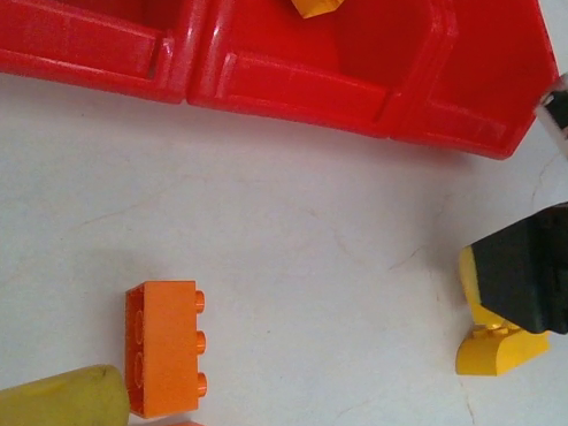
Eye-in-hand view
The photo places the orange lego at (164, 383) at a depth of 16 cm.
The lateral offset of the orange lego at (164, 383) from the gripper fingertips is 7 cm to the left.
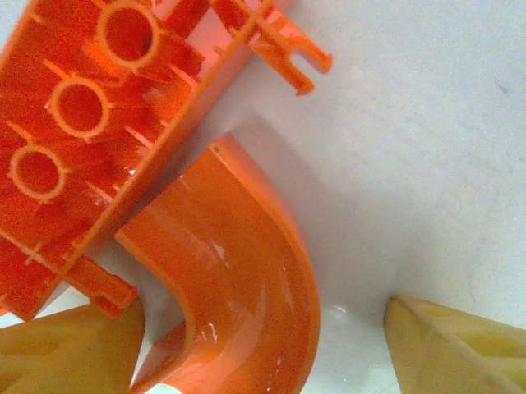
The photo places the orange lego at (218, 237) at a depth of 8 cm.
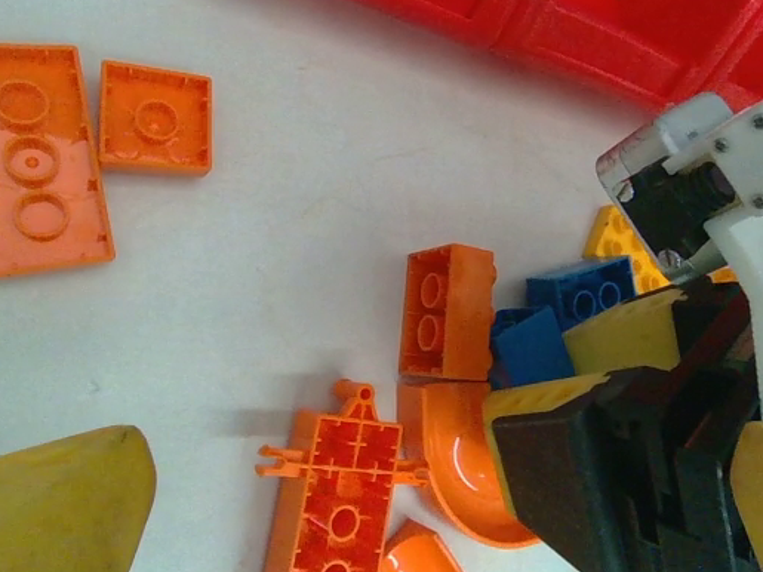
The photo places the chunkier orange brick at (37, 212) at a depth of 16 cm.
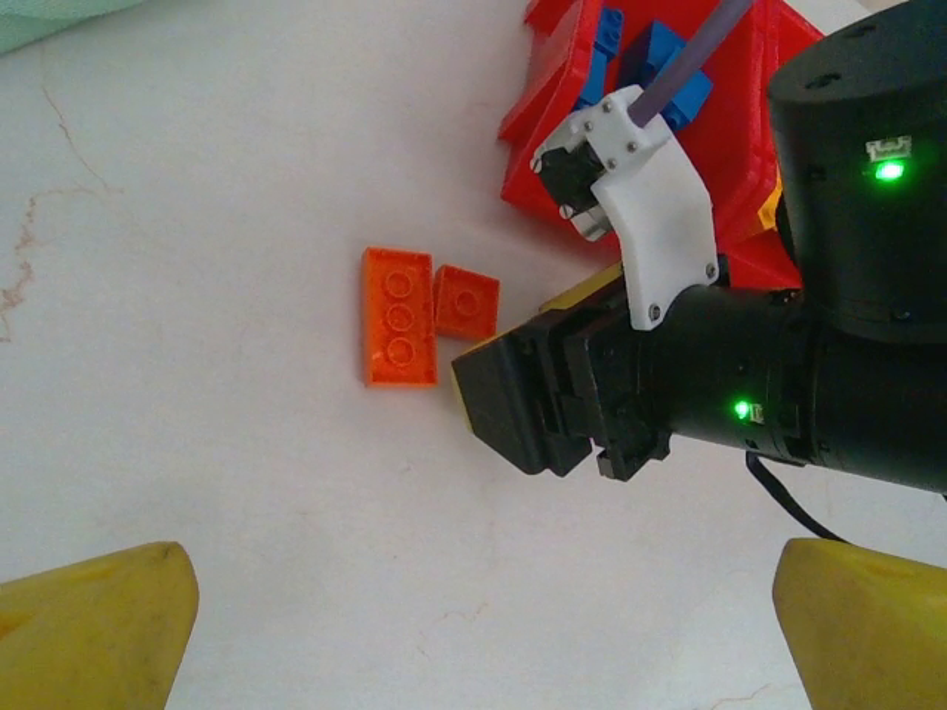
The photo places the blue brick at (610, 36) at a depth of 35 cm.
